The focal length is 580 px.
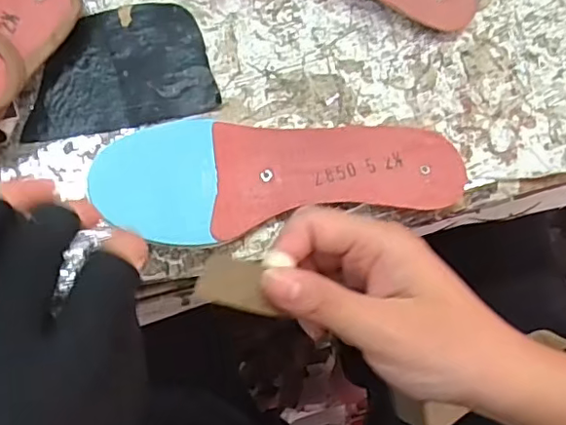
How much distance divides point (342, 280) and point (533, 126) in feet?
0.530

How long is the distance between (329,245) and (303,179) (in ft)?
0.229

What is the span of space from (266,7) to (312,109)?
74 mm

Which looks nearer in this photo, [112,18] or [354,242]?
[354,242]

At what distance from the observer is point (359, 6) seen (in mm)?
369

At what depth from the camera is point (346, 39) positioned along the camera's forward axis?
36.3 centimetres

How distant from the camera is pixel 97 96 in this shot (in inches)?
13.36

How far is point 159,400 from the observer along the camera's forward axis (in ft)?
1.235

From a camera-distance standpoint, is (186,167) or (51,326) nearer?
(51,326)

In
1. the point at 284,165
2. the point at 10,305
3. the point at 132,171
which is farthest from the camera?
the point at 284,165

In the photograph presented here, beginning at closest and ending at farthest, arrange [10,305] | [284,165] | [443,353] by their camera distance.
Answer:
[10,305], [443,353], [284,165]

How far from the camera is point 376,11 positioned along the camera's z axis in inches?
14.49

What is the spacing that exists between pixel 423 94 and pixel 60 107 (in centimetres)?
21.7

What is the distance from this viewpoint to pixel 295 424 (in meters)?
0.943

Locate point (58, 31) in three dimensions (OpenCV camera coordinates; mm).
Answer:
(-130, -105, 332)

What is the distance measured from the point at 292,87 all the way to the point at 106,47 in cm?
11.6

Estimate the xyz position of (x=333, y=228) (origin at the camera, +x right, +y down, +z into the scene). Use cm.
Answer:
(2.3, 0.7, 26.4)

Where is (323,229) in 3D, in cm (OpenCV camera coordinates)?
(1.9, 0.8, 26.5)

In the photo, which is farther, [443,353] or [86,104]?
[86,104]

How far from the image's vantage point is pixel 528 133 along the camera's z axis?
1.158 feet

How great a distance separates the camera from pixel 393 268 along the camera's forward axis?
0.845ft

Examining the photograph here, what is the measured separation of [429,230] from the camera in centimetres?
42.0

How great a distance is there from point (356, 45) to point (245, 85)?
7.4 cm
